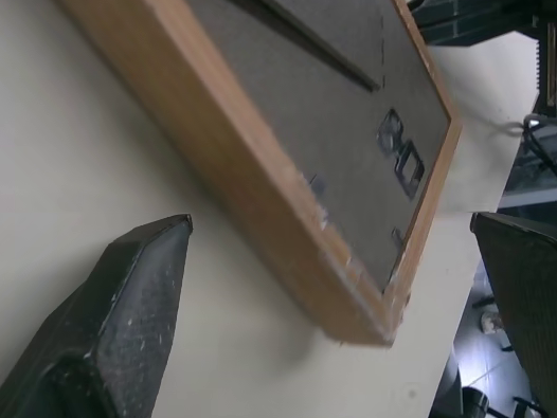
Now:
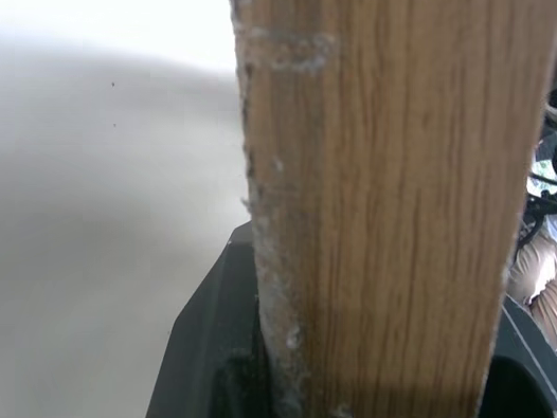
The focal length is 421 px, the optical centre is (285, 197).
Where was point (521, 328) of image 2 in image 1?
on the gripper
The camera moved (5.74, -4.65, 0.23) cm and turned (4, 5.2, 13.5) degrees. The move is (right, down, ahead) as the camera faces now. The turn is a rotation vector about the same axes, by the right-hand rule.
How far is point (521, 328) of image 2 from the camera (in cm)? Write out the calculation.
Match in image 1: it moves with the camera, so can't triangulate
Depth by eye ~ 6.8 cm
